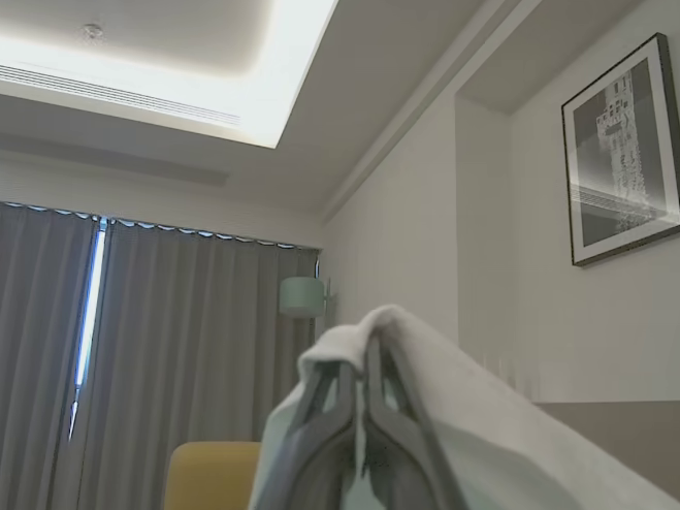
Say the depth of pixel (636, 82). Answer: I'd say 60.6 inches.
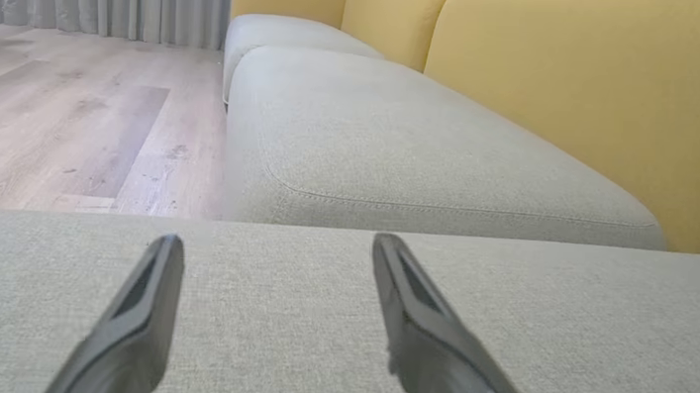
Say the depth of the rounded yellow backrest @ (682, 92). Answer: I'd say 29.1 inches.
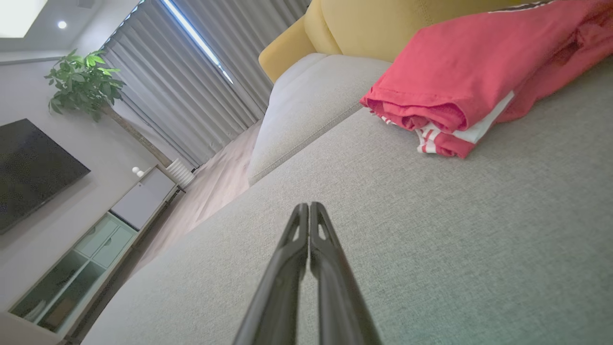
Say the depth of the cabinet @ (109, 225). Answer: I'd say 78.1 inches.
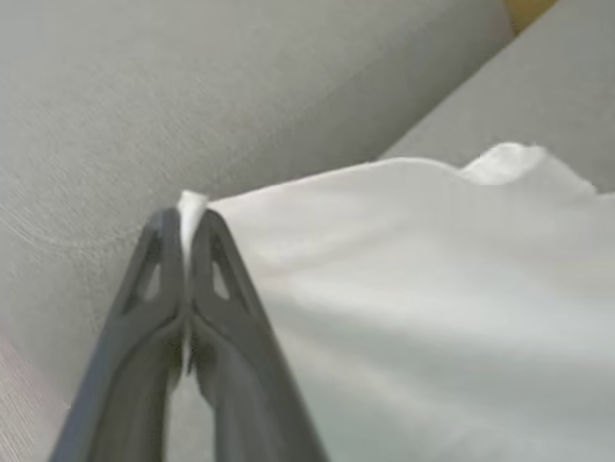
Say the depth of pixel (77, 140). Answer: I'd say 16.3 inches.
